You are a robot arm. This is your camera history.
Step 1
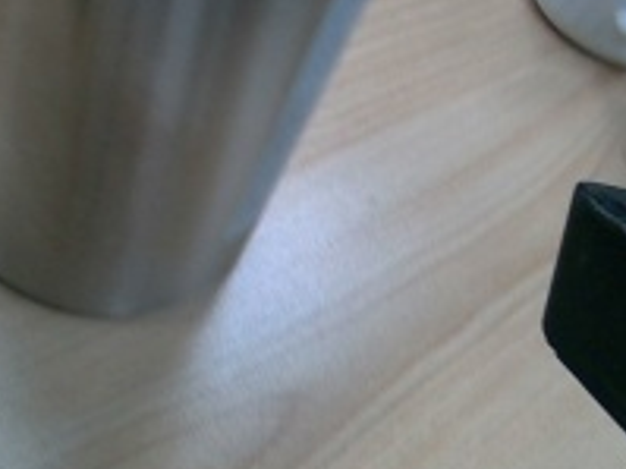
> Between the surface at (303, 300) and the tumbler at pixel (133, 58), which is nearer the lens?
tumbler at pixel (133, 58)
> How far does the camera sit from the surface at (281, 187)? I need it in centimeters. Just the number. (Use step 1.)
21.5
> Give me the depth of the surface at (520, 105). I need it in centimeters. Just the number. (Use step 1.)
28.0
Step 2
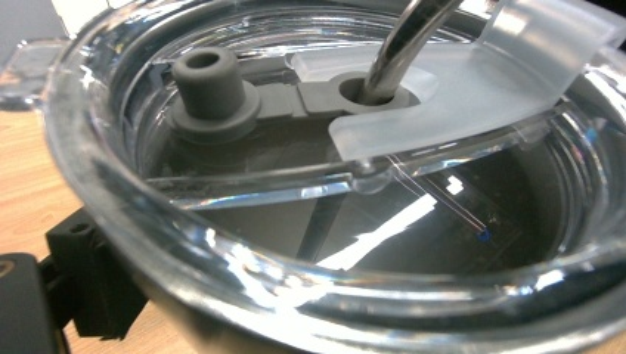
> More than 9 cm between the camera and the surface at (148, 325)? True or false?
true
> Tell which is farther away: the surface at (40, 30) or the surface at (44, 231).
surface at (40, 30)
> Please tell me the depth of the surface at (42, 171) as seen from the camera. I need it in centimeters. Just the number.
31.4
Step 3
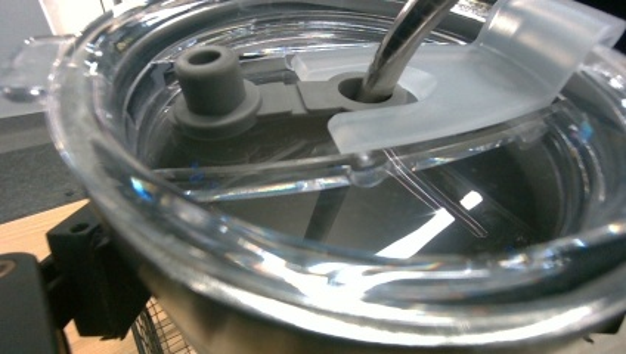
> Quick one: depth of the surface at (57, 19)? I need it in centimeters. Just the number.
134.9
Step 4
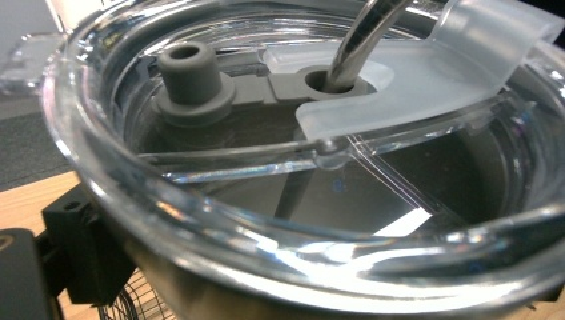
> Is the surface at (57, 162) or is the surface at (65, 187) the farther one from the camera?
surface at (57, 162)
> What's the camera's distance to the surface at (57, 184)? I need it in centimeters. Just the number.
31.1
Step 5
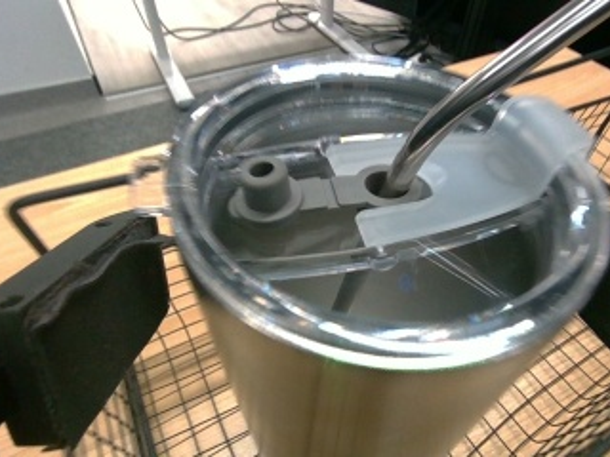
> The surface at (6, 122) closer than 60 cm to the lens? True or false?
false
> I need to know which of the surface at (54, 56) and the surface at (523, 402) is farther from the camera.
surface at (54, 56)
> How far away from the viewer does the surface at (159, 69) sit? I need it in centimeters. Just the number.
167.0
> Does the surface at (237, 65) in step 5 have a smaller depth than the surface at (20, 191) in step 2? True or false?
false
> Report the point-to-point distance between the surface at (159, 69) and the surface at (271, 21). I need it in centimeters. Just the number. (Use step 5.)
63.5
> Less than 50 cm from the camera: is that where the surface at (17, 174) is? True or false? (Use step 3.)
false
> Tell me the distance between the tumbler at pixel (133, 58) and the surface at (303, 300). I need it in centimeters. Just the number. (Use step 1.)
10.2
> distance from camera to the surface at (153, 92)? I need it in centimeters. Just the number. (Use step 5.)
161.4
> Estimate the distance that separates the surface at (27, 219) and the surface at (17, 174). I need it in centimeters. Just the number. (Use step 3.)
121.9
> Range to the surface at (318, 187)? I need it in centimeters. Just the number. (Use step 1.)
22.0
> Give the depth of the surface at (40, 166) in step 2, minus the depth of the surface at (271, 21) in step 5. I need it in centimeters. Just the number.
-166.7
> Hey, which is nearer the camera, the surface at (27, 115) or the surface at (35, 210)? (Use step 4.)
surface at (35, 210)
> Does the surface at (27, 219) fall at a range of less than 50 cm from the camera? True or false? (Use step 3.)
true
